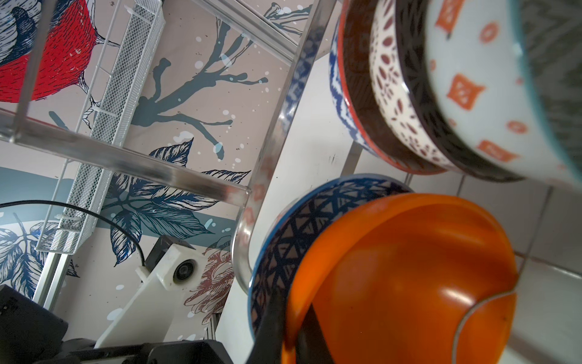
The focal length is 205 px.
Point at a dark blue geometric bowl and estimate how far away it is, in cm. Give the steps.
Location: (284, 240)
Edge pixels: (248, 295), (377, 174)
Apparent size = sqrt((377 - 248)^2 + (295 - 174)^2) = 177 px
Actual size ≈ 8.5 cm
Depth = focal length * actual size / apparent size = 205 * 8.5 / 177 = 9.8 cm
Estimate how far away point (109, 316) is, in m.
0.50
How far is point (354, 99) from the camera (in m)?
0.10
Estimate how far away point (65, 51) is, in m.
0.39
